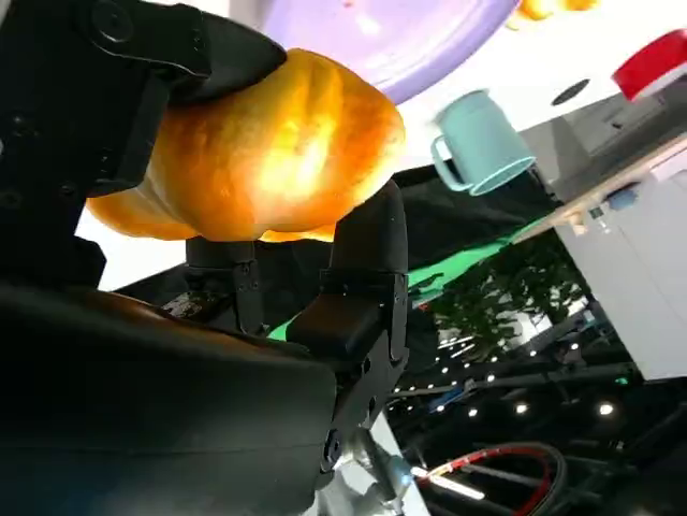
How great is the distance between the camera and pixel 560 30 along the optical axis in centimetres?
41.4

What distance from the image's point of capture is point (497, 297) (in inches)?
152.86

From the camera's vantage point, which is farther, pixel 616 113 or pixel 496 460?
pixel 496 460

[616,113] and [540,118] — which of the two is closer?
[540,118]

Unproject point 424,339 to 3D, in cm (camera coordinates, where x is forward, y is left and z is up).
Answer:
(323.6, -61.7, -59.0)

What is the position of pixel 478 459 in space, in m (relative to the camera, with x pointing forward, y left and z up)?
(4.166, -1.336, -1.968)

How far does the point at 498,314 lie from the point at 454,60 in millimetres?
4021

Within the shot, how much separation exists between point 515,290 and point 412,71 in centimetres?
378.7

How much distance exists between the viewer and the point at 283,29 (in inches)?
9.33

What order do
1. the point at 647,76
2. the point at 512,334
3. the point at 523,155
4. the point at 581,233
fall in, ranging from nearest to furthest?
1. the point at 523,155
2. the point at 647,76
3. the point at 581,233
4. the point at 512,334

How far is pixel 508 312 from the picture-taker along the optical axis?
4.02 meters

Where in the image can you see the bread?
(259, 151)

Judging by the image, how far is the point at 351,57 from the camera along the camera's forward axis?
30.0 cm

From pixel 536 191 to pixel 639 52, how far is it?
531mm

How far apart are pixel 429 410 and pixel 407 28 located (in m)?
4.86

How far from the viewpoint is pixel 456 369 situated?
494.7 centimetres

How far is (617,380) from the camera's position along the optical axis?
4.18 meters

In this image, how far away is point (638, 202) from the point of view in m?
2.03
